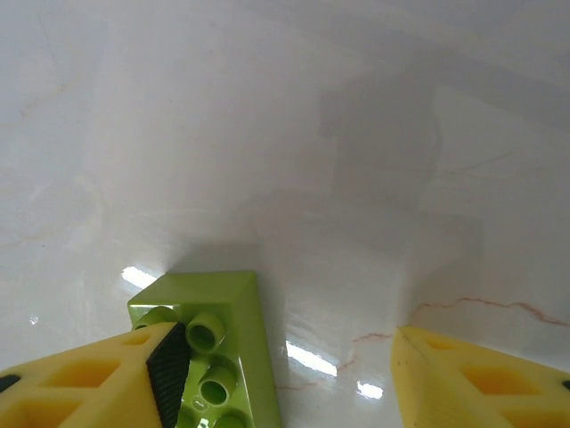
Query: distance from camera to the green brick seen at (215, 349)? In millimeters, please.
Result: About 85 mm
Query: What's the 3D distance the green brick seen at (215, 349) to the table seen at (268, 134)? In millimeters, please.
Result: About 56 mm
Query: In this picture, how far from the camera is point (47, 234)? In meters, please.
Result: About 0.12 m
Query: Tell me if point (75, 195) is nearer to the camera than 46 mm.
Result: No
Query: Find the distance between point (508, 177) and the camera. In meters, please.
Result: About 0.08 m
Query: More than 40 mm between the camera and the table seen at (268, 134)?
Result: Yes
